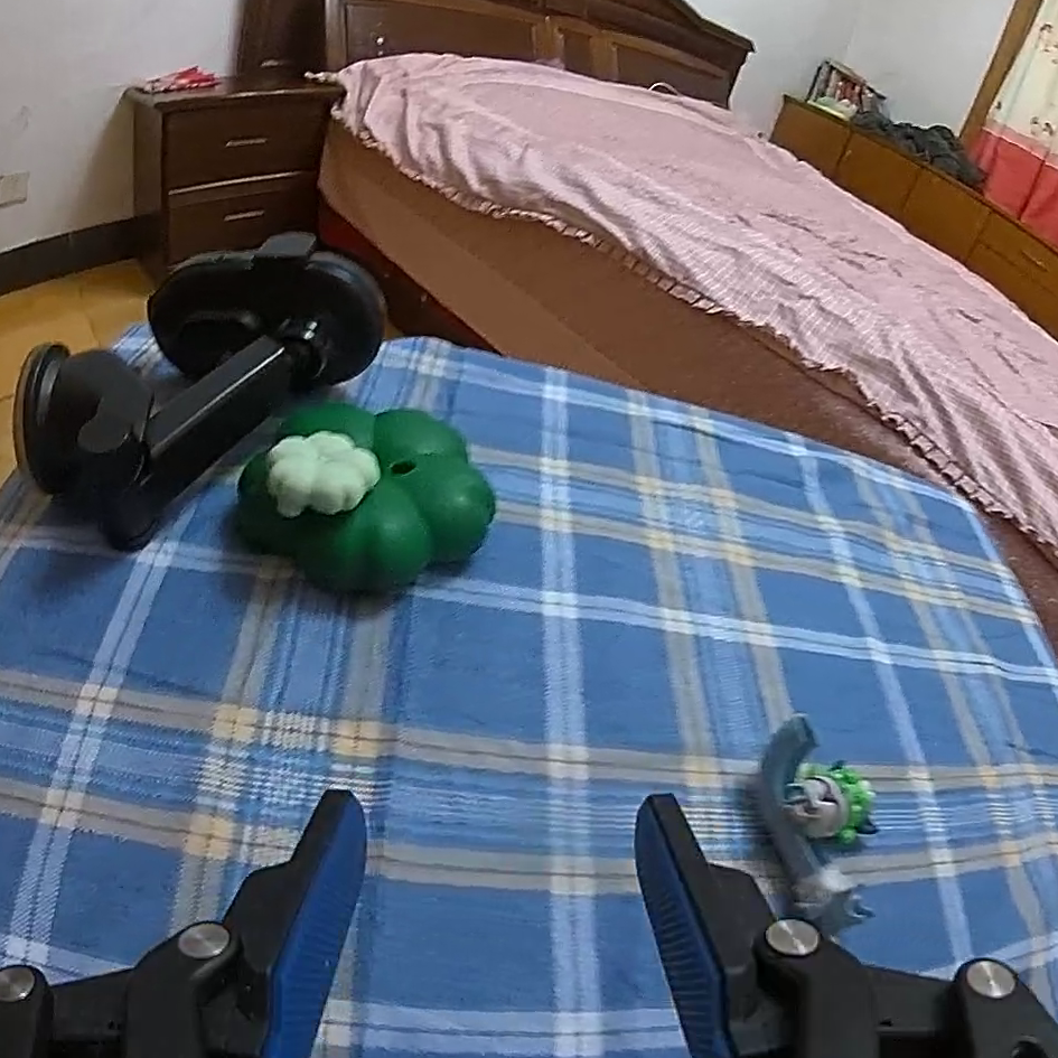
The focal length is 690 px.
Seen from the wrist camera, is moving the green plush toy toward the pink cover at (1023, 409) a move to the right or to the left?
Right.
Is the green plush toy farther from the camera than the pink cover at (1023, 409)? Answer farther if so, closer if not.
Closer.
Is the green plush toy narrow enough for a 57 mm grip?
No.
